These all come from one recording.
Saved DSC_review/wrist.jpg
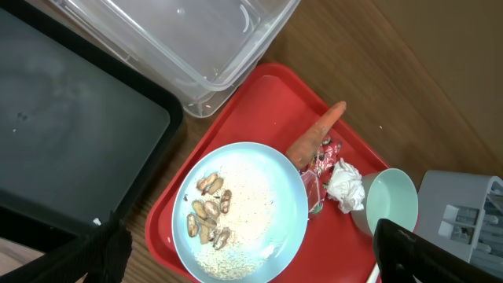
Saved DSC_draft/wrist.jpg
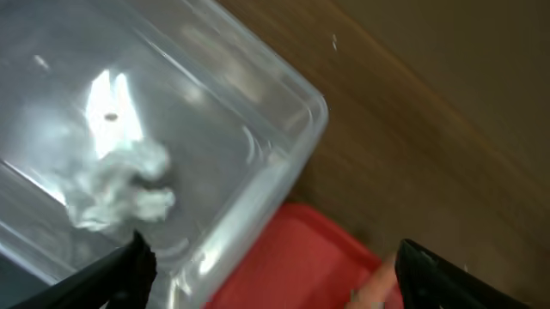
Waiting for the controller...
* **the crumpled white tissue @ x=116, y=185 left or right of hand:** left
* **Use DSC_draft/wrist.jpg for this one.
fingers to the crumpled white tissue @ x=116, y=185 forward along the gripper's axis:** 13.5 centimetres
